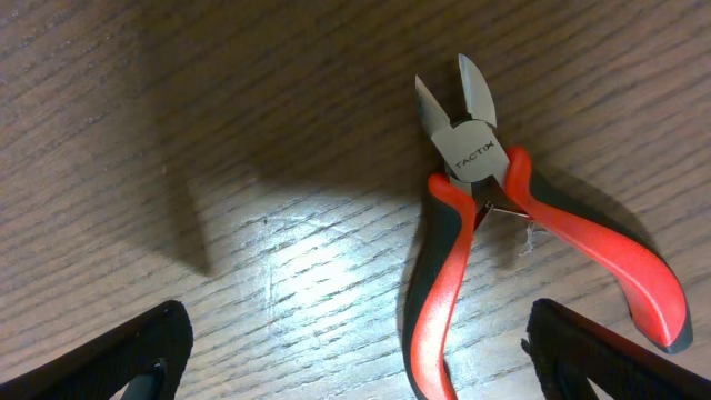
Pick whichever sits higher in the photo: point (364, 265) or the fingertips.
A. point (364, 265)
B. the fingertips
A
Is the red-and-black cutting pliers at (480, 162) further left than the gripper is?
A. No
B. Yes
A
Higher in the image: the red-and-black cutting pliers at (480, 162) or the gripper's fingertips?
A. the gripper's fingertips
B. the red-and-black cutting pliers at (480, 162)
B
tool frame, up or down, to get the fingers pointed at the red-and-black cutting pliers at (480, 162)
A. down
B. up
B
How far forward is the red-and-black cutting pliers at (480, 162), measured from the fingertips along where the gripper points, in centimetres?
1.1 cm.
